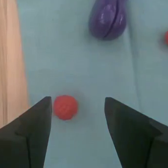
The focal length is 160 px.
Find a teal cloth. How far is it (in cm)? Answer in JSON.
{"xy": [164, 89], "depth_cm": 15.4}
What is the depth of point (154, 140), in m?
0.060
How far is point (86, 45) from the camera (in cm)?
16.0
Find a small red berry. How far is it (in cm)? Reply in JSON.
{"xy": [65, 107], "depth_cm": 13.3}
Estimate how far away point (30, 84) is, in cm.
15.6
